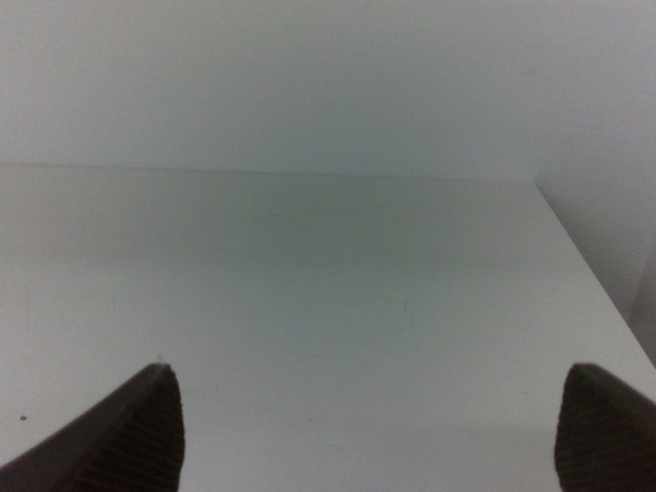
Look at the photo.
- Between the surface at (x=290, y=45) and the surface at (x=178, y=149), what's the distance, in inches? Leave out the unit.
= 6.2
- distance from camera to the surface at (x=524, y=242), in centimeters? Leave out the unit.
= 53.9
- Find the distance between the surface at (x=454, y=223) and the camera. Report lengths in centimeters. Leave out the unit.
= 56.7
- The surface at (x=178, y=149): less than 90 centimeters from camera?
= yes
